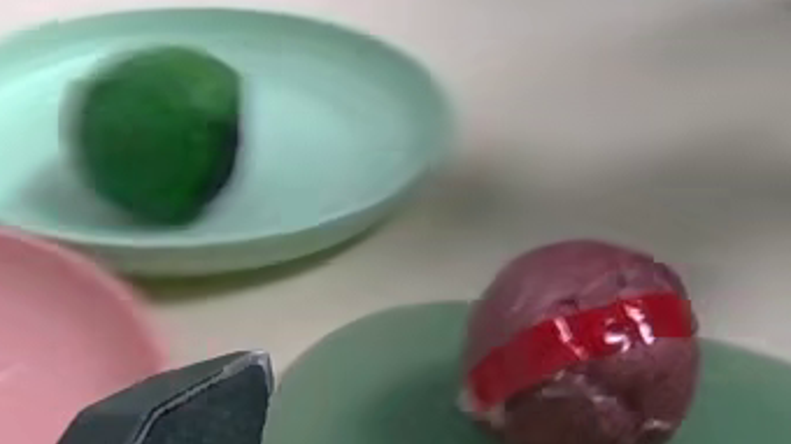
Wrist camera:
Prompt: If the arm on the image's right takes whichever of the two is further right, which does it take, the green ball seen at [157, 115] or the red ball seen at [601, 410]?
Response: The red ball

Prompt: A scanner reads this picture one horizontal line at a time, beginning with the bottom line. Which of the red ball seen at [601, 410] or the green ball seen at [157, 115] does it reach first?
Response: The red ball

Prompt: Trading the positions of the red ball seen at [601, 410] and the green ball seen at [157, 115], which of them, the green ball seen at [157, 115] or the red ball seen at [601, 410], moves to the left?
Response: The red ball

